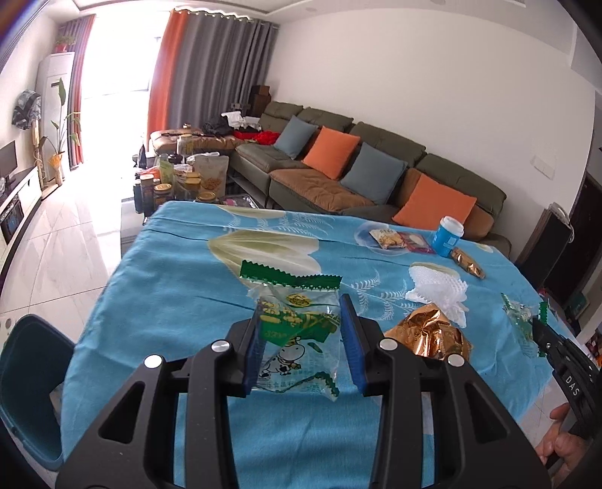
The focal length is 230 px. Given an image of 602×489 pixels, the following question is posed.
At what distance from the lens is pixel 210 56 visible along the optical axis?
2.37 metres

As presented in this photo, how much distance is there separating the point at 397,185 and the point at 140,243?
1616 millimetres

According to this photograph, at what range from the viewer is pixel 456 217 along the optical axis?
1.17m

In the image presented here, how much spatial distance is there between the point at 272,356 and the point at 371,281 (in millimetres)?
234

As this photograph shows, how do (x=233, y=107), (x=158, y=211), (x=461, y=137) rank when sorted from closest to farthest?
(x=158, y=211) < (x=461, y=137) < (x=233, y=107)

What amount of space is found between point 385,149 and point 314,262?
1662 mm

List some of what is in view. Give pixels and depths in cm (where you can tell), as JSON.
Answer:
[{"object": "blue-clothed table", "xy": [169, 286], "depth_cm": 21.3}, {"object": "small gold packet", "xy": [466, 263], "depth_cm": 40.1}, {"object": "crumpled gold foil bag", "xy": [429, 333], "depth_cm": 20.1}, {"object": "clear snack wrapper", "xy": [297, 327]}, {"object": "white foam net", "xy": [436, 289]}, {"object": "teal chair", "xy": [22, 376]}]

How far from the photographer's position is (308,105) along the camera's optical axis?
2504 millimetres

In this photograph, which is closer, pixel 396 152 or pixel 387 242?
pixel 387 242

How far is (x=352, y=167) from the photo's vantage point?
5.505 ft

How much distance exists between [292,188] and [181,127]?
8.361 feet

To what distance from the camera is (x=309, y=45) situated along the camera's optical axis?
2.25 metres

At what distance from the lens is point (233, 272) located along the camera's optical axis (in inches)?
10.01

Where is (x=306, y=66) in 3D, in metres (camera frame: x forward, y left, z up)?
(2.382, -0.055, 2.322)

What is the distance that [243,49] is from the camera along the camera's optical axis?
8.376 feet

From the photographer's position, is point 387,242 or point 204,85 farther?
point 204,85

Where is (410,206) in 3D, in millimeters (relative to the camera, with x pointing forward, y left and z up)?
(1354, -689, 230)

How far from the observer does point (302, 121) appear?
6.890ft
